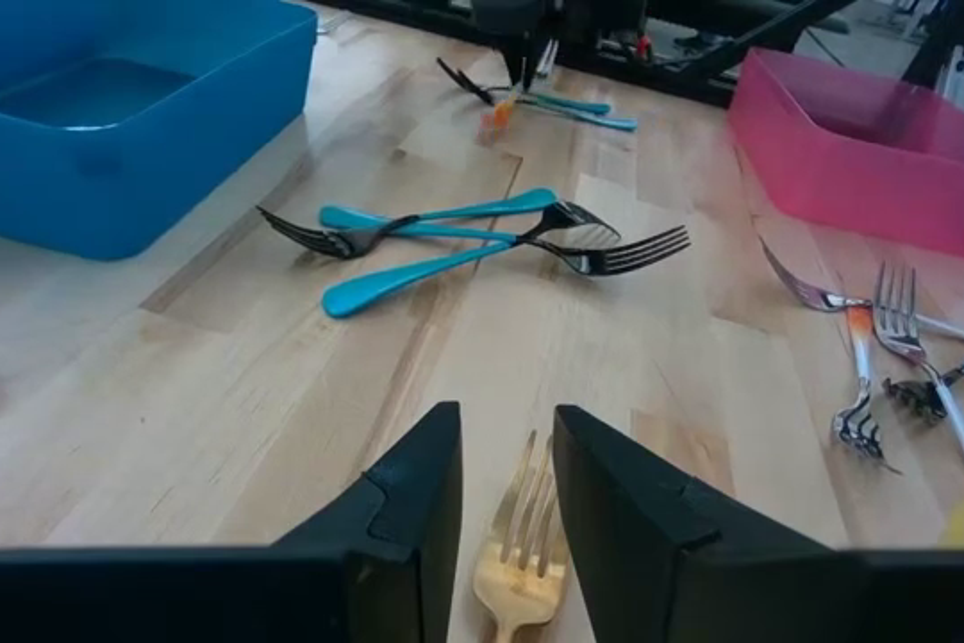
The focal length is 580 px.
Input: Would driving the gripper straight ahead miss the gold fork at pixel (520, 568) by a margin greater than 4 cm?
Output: Yes.
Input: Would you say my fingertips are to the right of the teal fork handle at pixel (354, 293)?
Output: Yes.
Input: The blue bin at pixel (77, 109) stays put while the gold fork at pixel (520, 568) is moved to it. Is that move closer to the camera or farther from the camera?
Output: farther
